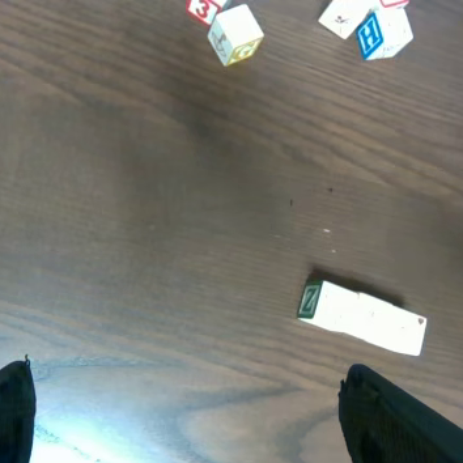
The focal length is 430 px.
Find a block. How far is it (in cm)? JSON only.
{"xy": [236, 34], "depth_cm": 32.9}
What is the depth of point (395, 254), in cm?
36.0
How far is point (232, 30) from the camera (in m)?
0.33
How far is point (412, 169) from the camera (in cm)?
37.7
